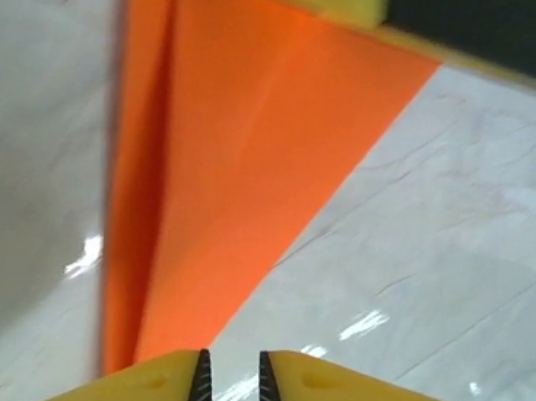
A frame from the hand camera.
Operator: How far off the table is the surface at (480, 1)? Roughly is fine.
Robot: approximately 0.06 m
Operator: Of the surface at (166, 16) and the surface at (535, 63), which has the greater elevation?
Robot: the surface at (535, 63)
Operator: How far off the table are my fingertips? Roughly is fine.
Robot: approximately 0.03 m
